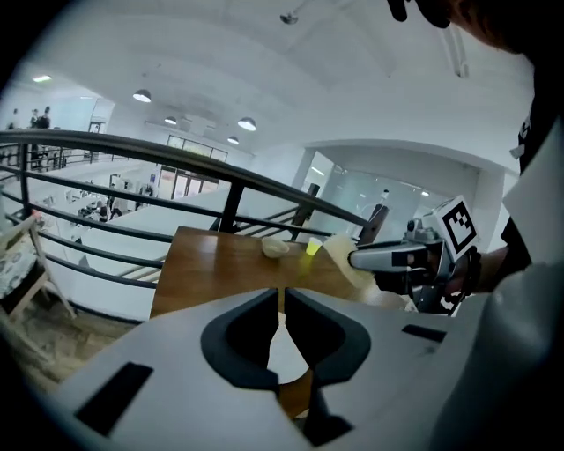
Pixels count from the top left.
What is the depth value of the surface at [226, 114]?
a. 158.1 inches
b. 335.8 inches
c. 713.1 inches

a.

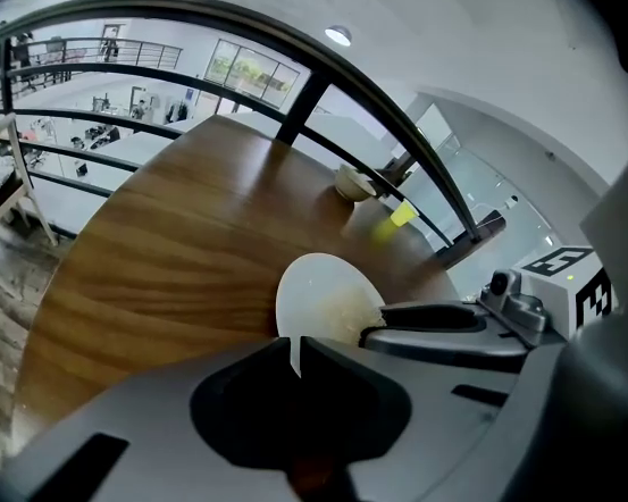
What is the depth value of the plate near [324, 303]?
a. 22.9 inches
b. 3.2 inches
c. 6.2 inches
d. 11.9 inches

c.

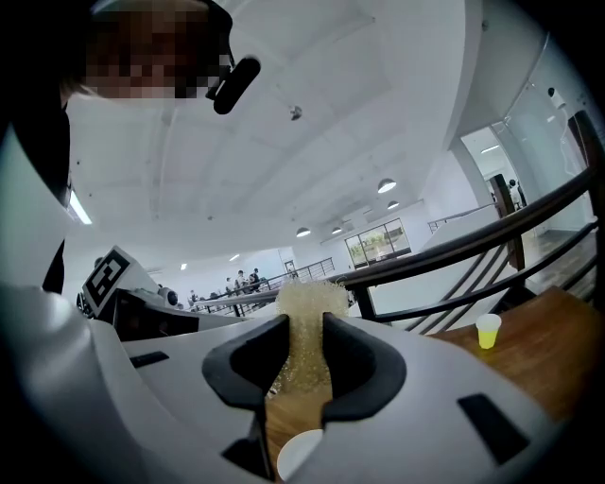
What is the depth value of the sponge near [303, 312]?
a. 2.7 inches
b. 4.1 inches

b.

